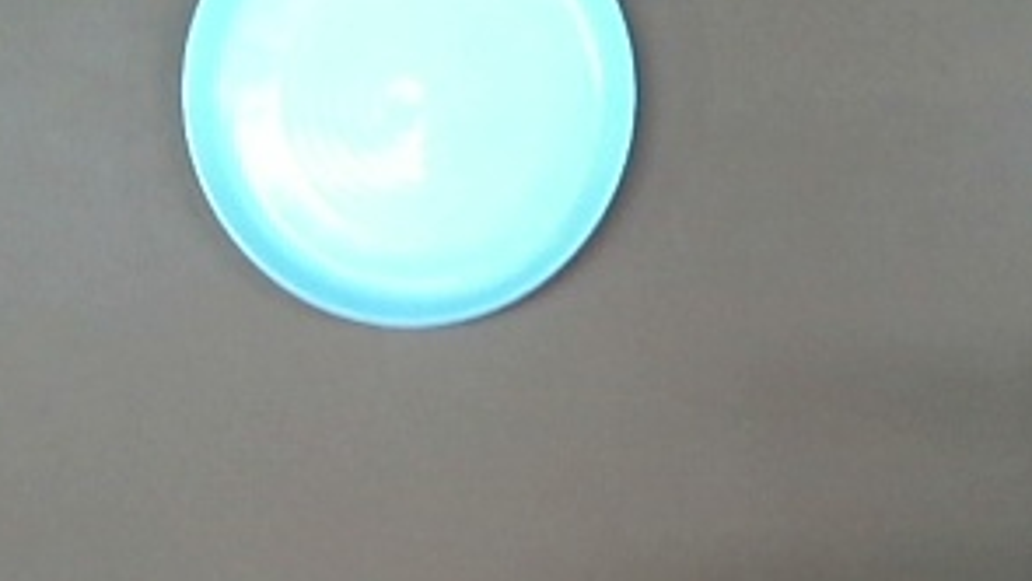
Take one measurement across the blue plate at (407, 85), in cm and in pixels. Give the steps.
Physical span ≈ 18.4 cm
Opposite edges: (199, 162), (623, 21)
Apparent span = √((623 − 199)² + (162 − 21)²) = 447 px
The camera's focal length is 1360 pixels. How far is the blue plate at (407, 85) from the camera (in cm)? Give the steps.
Distance = focal length × physical span ÷ apparent span = 1360 × 18.4 ÷ 447 = 56.0 cm
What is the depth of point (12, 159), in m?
0.58
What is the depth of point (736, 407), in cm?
58.7
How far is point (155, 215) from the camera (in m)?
0.58
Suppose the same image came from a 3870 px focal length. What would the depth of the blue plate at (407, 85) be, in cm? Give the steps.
Distance = focal length × physical span ÷ apparent span = 3870 × 18.4 ÷ 447 = 159.3 cm
